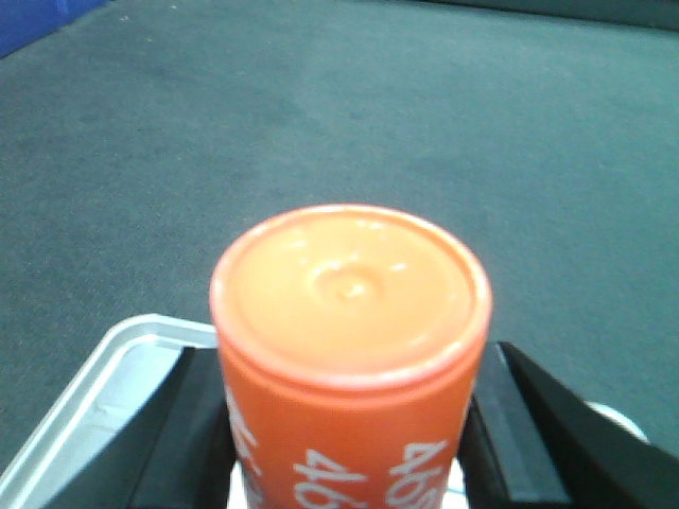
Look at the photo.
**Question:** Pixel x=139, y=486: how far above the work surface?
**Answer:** 0.124 m

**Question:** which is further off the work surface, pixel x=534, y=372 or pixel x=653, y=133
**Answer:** Pixel x=534, y=372

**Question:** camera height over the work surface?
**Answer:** 0.195 m

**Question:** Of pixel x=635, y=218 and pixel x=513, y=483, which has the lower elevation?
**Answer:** Pixel x=635, y=218

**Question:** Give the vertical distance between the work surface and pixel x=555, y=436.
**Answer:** 0.124 m

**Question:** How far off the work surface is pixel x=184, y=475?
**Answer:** 0.122 m

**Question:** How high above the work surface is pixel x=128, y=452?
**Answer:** 0.121 m

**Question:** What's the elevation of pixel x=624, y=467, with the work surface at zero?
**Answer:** 0.133 m

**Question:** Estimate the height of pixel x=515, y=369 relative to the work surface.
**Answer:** 0.119 m

